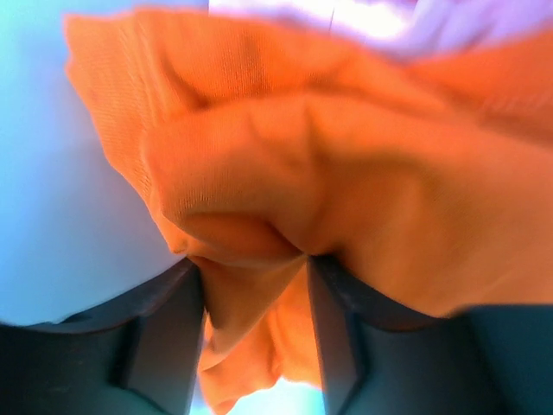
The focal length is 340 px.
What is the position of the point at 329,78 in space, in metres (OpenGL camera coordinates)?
(0.021, 0.049, -0.122)

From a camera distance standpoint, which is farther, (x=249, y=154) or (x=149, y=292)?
(x=249, y=154)

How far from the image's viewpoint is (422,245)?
4.69 inches

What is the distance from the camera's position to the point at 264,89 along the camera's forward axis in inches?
4.88

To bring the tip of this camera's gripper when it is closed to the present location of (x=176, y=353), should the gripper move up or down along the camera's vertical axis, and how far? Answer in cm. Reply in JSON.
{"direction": "down", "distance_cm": 2.2}

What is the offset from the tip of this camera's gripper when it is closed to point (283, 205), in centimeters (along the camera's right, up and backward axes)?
(0.9, 1.9, 3.5)

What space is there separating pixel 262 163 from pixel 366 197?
0.123ft

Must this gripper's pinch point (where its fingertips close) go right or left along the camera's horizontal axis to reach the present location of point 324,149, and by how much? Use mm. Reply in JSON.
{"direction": "right", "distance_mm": 23}

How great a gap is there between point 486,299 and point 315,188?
0.08 m

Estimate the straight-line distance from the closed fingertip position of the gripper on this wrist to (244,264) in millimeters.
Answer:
31

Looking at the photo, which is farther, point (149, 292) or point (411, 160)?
point (411, 160)

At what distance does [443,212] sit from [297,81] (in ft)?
0.23

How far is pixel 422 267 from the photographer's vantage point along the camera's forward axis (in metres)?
0.12

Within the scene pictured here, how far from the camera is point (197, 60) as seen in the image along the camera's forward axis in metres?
0.12

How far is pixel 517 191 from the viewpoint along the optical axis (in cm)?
11.1

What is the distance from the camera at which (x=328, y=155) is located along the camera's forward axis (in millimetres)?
115

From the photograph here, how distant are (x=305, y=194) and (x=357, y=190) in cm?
1.8

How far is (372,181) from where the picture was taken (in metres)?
0.12

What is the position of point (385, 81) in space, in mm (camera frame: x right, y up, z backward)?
(41, 48, -122)

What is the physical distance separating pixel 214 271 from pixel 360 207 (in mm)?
57

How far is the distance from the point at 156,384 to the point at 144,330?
17mm

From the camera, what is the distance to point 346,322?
0.08 meters

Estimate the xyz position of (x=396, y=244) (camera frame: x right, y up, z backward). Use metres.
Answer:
(0.043, -0.011, -0.117)

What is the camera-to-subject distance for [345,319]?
7.7 centimetres
